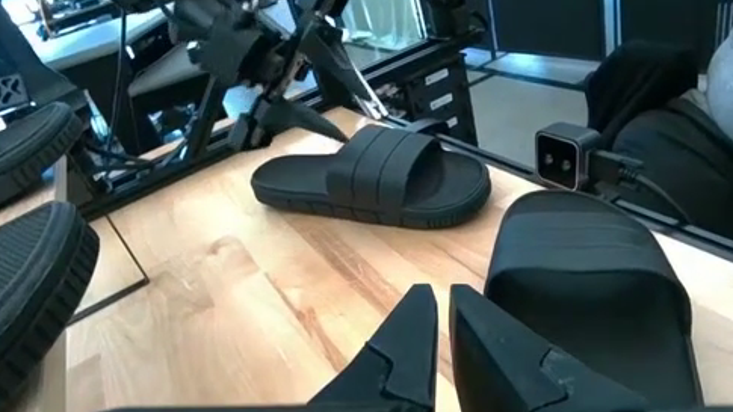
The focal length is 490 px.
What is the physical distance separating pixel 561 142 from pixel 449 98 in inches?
18.11

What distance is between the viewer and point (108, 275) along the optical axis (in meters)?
0.502

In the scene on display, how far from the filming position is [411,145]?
1.443ft

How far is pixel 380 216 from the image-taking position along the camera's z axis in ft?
1.415

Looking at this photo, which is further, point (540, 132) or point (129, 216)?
point (129, 216)

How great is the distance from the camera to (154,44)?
1075 millimetres

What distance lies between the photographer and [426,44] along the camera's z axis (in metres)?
0.812

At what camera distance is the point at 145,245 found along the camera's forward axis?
538 millimetres

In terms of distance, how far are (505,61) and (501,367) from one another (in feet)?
11.247

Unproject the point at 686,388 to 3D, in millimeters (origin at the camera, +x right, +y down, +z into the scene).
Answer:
(150, 85, 216)

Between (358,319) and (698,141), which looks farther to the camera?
(698,141)

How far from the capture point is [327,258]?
420 mm

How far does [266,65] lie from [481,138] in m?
2.009

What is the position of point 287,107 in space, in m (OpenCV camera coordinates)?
(-0.075, -0.095, 0.483)

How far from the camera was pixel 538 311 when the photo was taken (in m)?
0.254

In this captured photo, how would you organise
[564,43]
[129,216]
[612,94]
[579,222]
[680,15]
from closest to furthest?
[579,222], [129,216], [612,94], [680,15], [564,43]

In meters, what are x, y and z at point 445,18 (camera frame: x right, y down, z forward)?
(0.128, -0.302, 0.788)

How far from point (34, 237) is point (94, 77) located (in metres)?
0.899

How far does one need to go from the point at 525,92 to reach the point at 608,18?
0.569 m

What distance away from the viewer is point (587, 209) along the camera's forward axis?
30.5 cm

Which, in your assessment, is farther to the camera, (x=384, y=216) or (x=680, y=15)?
(x=680, y=15)

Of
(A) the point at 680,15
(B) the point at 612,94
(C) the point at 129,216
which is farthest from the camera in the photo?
(A) the point at 680,15

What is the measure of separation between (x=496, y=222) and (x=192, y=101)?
738 mm
